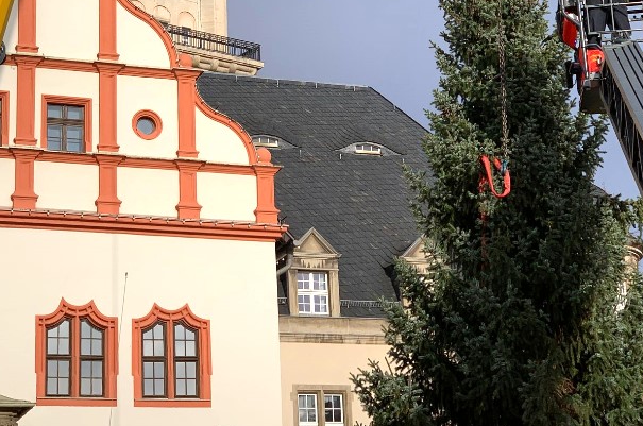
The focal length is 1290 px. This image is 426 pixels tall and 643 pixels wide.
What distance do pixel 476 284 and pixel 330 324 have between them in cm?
994

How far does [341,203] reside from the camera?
103 feet

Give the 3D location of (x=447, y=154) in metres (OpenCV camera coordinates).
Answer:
(1.91, -0.88, 19.50)

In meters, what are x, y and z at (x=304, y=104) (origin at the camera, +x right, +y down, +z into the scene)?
(-0.47, -2.99, 35.56)

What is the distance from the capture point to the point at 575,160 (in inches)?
759

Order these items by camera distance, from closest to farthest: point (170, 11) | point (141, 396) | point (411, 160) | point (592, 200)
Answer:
point (592, 200), point (141, 396), point (411, 160), point (170, 11)

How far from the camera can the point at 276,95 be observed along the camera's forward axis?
117 ft

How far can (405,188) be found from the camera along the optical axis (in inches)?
1283

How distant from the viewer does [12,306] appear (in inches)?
860

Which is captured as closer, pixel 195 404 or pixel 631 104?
pixel 631 104

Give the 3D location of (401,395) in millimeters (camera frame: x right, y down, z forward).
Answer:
(1127, 2588, 18394)

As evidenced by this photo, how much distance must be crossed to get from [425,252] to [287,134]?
13793 mm

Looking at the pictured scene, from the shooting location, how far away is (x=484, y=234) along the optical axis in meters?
19.1

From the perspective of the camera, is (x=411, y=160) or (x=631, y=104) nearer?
(x=631, y=104)

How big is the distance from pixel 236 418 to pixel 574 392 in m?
7.09

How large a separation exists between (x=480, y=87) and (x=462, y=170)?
4.72 feet

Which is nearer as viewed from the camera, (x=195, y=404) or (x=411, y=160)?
(x=195, y=404)

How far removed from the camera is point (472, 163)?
758 inches

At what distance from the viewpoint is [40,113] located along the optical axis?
75.7 feet

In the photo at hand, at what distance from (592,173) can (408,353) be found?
3.80m

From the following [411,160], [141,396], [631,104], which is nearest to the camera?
[631,104]

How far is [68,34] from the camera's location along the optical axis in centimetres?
2361

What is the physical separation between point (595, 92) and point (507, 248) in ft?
8.39
